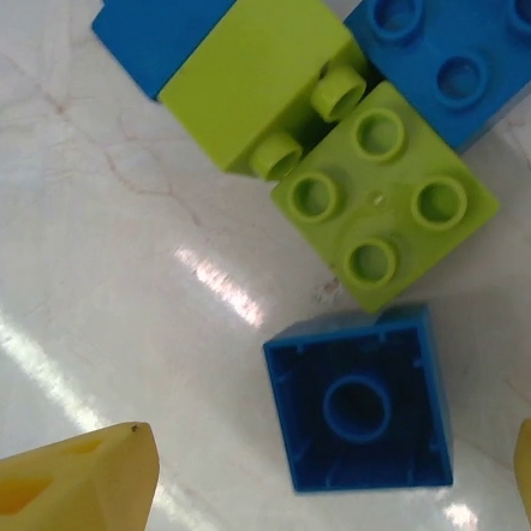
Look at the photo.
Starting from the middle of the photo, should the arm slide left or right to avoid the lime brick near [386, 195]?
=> left
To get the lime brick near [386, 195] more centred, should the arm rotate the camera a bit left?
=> no
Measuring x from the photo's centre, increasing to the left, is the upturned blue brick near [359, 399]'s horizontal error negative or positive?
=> negative
